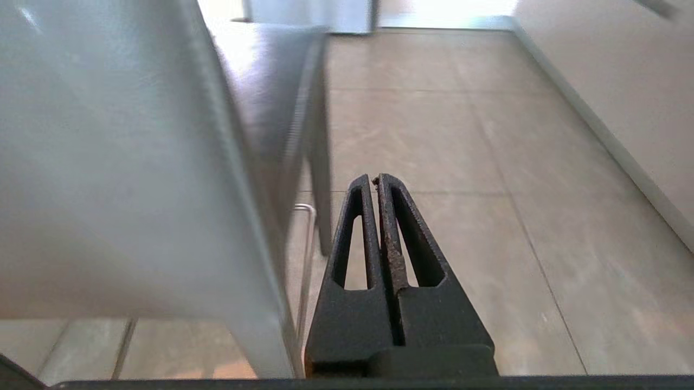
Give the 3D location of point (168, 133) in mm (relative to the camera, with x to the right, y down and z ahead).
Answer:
(-65, -22, 123)

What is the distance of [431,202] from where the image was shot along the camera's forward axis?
107.5 cm

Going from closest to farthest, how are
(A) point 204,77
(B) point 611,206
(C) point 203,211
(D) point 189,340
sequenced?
(A) point 204,77 < (C) point 203,211 < (D) point 189,340 < (B) point 611,206

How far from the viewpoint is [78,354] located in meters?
0.735

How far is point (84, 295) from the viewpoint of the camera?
205 mm

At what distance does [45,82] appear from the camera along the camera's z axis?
107 millimetres

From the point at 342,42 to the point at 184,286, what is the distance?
192.1cm

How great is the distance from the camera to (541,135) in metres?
1.327

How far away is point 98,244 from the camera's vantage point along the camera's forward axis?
6.65 inches

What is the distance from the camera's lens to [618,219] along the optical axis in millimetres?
1038

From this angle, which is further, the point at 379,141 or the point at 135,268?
the point at 379,141

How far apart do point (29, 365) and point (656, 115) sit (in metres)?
1.671

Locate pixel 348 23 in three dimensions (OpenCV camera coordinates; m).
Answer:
(-0.015, -0.922, 1.850)

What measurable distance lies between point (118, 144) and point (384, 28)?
2.146 m

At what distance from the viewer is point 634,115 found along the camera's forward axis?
1.088 metres

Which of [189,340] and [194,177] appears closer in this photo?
[194,177]

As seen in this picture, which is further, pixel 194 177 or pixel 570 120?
pixel 570 120

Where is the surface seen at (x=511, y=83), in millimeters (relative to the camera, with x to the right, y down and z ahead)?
(739, -525, 1612)

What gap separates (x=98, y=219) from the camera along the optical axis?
0.510 feet

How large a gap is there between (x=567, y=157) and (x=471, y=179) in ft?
1.278

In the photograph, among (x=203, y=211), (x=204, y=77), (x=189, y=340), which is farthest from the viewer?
(x=189, y=340)

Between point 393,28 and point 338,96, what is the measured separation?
0.793 meters

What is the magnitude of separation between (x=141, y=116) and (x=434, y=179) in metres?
1.088
